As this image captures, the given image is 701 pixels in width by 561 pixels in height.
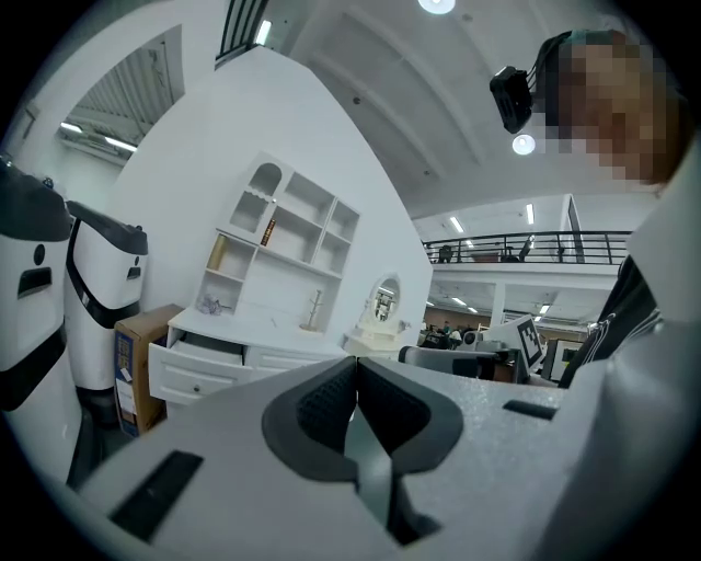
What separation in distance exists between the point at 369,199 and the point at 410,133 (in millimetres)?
3385

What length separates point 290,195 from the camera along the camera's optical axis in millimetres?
1315

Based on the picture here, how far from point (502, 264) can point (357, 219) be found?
12.423 feet

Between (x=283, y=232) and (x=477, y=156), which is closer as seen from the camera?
(x=283, y=232)

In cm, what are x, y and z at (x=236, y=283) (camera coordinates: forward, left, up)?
(110.7, 88.7, -4.1)

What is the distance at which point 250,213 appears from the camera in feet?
3.106

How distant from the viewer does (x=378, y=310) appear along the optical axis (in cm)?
198.8

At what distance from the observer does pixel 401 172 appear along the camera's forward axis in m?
4.462

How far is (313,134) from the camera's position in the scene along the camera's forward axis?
1380 millimetres

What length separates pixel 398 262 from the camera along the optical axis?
2.163 m

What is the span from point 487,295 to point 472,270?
1.742m

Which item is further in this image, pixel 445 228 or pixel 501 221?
pixel 445 228

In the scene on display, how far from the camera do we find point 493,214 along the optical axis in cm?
393.0

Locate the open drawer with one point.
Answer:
(204, 352)

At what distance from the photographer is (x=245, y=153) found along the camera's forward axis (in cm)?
106.9

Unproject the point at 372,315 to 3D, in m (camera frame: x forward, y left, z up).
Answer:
(1.872, -0.234, -0.429)

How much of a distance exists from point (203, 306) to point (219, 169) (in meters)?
1.081
